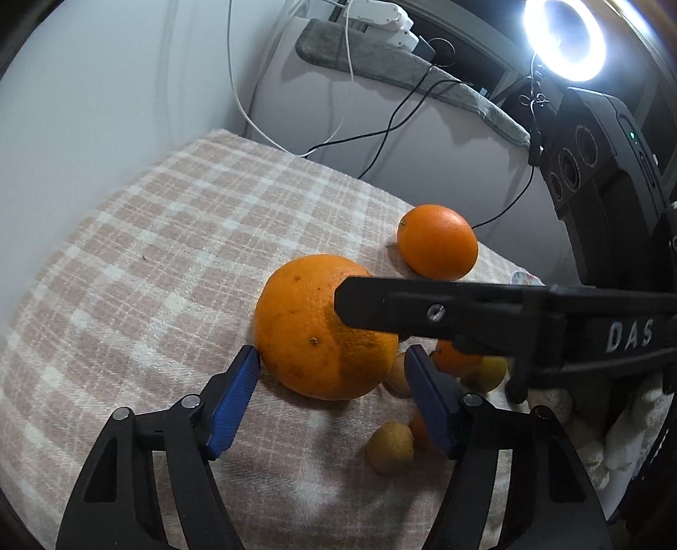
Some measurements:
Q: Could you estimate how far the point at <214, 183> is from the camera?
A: 20.3 centimetres
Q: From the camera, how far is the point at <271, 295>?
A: 10.9 centimetres
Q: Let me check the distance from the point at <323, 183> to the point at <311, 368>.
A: 21.6 centimetres
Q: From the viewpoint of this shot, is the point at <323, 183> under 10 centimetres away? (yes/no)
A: No
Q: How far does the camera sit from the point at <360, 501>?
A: 9.4 centimetres
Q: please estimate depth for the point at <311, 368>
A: 9.9 centimetres
